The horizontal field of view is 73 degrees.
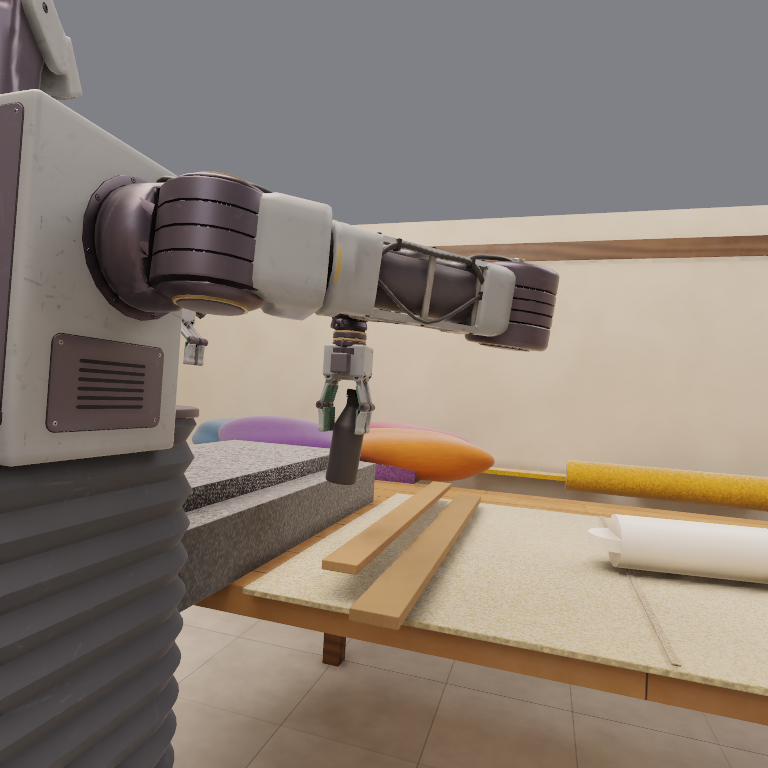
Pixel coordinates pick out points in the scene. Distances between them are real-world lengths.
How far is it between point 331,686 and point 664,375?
1.77 meters

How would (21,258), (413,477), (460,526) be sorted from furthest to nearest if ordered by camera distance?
(413,477)
(460,526)
(21,258)

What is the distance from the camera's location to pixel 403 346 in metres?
2.43

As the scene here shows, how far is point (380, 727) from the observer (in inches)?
65.35

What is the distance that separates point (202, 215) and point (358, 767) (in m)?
1.63

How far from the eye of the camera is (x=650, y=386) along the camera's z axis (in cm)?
210.9

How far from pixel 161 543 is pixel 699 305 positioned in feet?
7.18

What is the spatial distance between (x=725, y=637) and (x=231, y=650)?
188.7 cm

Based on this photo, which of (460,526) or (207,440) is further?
(207,440)

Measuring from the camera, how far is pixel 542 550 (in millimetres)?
1140

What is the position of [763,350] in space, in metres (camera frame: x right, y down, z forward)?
(1.476, -0.130, 1.996)

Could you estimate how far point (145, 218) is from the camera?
0.44 metres

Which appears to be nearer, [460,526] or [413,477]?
[460,526]

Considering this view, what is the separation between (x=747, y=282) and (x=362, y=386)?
1.87 meters

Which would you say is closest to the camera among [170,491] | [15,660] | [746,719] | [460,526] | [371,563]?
[15,660]

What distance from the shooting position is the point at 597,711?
5.949ft

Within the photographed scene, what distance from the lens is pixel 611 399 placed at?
7.058 feet

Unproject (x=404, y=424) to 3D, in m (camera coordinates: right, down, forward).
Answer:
(0.088, 0.174, 2.203)

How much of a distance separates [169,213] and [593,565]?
1013mm

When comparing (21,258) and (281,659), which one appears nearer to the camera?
(21,258)

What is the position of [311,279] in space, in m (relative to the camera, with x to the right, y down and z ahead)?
(-0.065, -0.093, 0.459)

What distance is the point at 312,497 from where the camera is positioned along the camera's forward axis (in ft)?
3.84

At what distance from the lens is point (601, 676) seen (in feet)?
2.29
